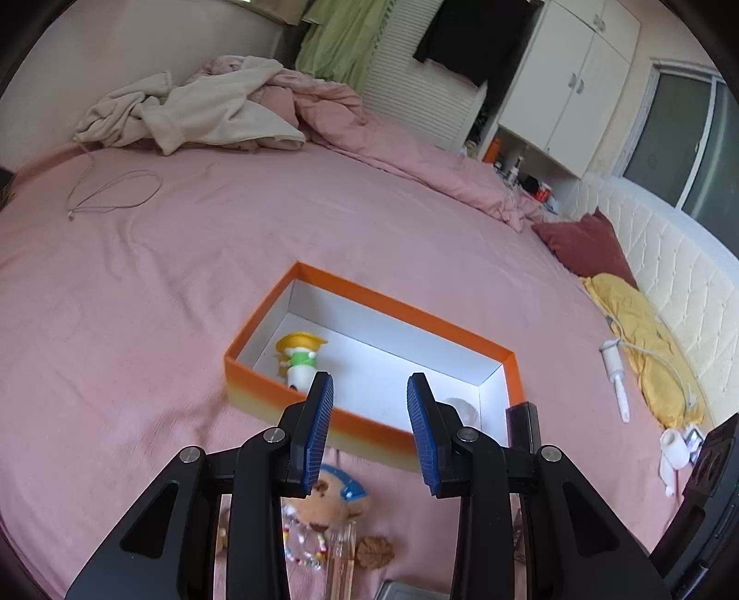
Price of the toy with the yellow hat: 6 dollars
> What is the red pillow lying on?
On the bed.
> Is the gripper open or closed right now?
The gripper is open, with a gap between its two fingers.
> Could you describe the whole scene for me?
A black gripper with blue pads reaches over a bed covered in pink fabric, where an open orange-edged box holds a small toy with a yellow hat. A few small items lie near the gripper, and rumpled blankets and pillows sit farther back. White cabinets and a window can be seen around the bed.
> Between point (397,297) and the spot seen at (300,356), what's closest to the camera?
spot seen at (300,356)
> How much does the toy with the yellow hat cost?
The toy with the yellow hat costs 6 dollars.
